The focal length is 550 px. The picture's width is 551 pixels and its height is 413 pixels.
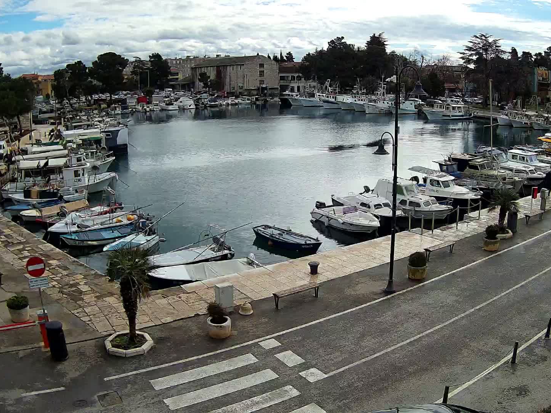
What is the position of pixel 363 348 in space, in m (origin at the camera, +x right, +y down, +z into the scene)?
(2.36, 3.81, 14.80)

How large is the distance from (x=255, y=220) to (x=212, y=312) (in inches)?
940

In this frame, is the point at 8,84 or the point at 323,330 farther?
the point at 8,84

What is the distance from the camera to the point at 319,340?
15.3 meters

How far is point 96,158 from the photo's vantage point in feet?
178

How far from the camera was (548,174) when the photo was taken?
4536 centimetres

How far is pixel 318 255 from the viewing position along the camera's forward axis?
23.6m

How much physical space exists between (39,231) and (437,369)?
3063 cm

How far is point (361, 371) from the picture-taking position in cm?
1359

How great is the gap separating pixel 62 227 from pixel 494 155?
35645mm

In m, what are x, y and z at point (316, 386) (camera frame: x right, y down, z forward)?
(0.97, 4.22, 12.98)

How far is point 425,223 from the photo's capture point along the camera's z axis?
35494 mm

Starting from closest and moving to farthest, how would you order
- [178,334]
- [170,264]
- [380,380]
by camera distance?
[380,380] → [178,334] → [170,264]

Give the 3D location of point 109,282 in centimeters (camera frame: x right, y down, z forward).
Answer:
(-612, 280, 2072)

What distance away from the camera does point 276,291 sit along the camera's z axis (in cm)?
1909

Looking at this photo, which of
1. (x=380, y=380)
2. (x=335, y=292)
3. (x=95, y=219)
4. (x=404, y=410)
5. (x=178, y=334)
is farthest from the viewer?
(x=95, y=219)

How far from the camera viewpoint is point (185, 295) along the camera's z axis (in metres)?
18.9

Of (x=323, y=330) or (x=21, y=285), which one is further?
(x=21, y=285)

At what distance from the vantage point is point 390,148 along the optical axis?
256ft

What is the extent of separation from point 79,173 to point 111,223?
45.3 ft

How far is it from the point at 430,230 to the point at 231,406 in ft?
59.8

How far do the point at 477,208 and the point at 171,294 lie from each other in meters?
27.3

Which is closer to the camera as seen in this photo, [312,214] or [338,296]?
[338,296]
